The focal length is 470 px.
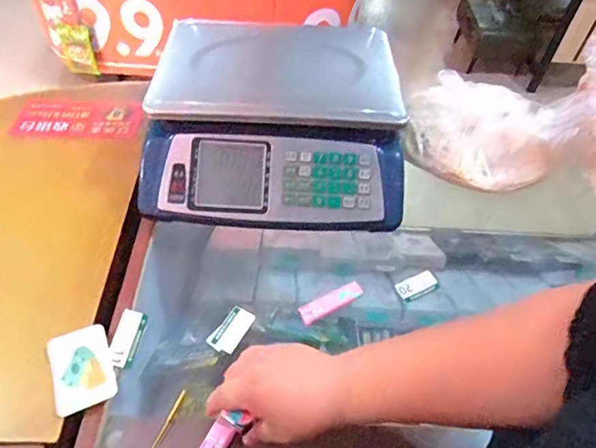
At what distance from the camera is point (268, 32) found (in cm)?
71.7

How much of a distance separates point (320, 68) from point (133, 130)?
1.026 ft

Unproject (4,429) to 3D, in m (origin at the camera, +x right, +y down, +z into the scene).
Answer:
(-0.289, 0.202, 0.467)

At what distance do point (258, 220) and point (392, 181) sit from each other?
0.188 meters

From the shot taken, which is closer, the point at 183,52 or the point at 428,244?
the point at 183,52

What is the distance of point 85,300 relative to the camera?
0.575 metres

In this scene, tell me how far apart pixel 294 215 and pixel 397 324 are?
0.979ft

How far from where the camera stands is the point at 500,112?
0.779m

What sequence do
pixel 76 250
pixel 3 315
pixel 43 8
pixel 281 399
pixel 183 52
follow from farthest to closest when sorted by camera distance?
pixel 43 8 → pixel 183 52 → pixel 76 250 → pixel 3 315 → pixel 281 399

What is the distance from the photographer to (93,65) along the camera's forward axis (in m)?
2.084

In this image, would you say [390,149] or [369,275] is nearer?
[390,149]

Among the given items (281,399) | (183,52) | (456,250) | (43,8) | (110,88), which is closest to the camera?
(281,399)

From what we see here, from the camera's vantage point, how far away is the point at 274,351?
456mm

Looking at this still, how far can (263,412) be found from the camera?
1.395ft

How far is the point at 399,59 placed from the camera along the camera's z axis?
273.0 cm

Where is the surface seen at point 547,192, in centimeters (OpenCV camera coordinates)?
(58.8, -7.3, 111.6)

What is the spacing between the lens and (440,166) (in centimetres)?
72.0

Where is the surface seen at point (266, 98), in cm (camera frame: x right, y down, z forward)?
(-4.9, -19.8, 75.1)

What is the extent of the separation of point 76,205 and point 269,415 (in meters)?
0.421

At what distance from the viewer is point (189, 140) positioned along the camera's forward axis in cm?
62.5

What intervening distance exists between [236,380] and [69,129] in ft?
1.740

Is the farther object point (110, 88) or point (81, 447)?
point (110, 88)

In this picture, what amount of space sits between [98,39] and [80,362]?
1877mm
